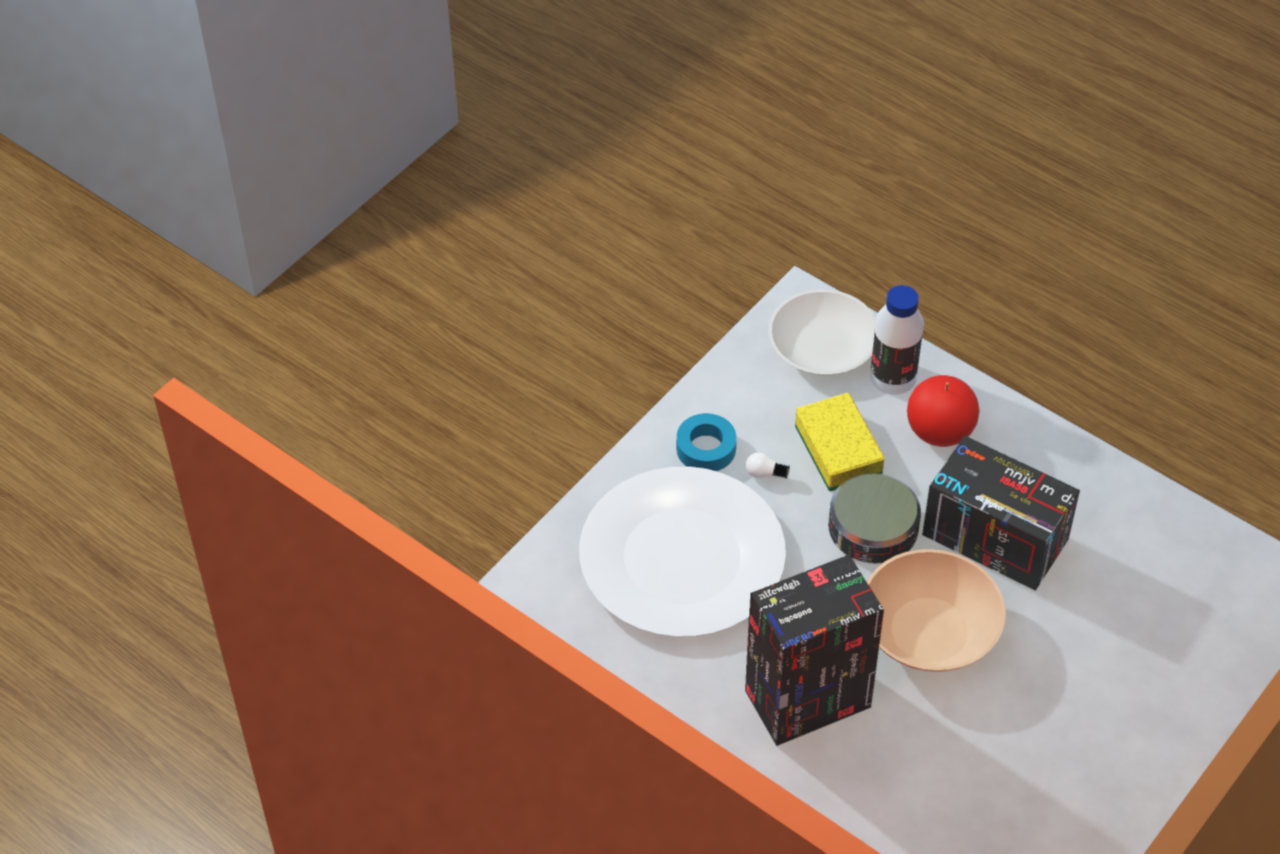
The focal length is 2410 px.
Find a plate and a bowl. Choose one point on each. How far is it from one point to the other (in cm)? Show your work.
Plate: pixel (681, 550), depth ≈ 224.7 cm
Bowl: pixel (823, 331), depth ≈ 241.1 cm
Gap in the image plane ≈ 25.6 cm
Depth gap = 241.1 - 224.7 = 16.4 cm
Total distance = √(gap in the image plane² + depth gap²) = √(25.6² + 16.4²) = 30.4 cm
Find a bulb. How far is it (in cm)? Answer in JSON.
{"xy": [765, 467], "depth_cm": 228.7}
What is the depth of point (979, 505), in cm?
218.4
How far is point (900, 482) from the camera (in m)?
2.26
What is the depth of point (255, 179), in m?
3.47
